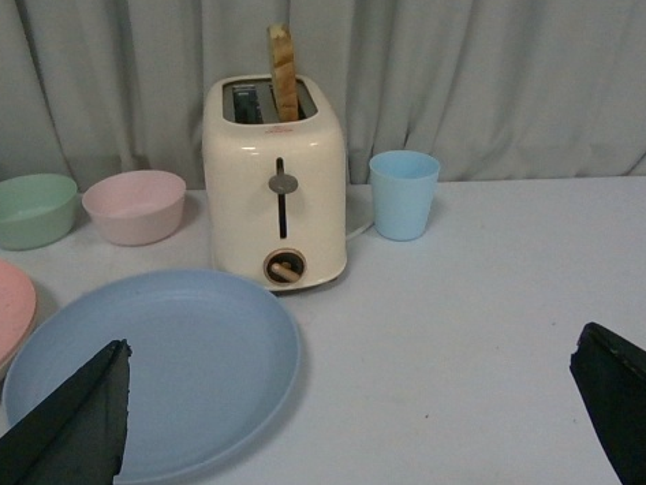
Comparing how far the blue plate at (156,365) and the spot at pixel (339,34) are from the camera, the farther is the spot at pixel (339,34).
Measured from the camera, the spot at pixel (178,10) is 56.9 centimetres away.
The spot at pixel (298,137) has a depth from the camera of 46.0 centimetres.
